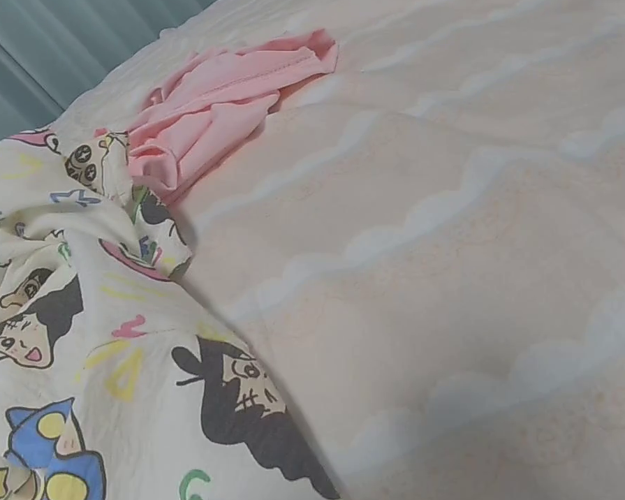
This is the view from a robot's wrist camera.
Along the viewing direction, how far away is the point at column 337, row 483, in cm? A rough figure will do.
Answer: 10
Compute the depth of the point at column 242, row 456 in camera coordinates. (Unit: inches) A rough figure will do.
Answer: 4
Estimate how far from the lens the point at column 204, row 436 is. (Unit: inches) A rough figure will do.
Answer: 4
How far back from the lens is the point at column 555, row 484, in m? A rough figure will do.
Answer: 0.08
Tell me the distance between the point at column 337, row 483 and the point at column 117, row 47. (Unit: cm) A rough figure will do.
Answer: 136
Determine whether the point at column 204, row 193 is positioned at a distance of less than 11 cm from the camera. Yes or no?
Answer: No.
